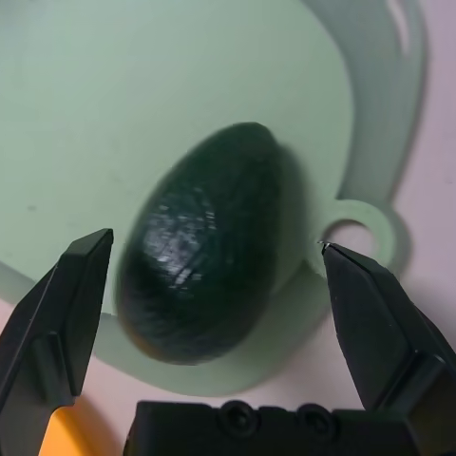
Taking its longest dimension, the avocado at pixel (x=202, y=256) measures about 86 mm.
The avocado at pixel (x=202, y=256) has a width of 48 mm.
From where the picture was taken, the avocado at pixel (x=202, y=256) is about 108 mm away.
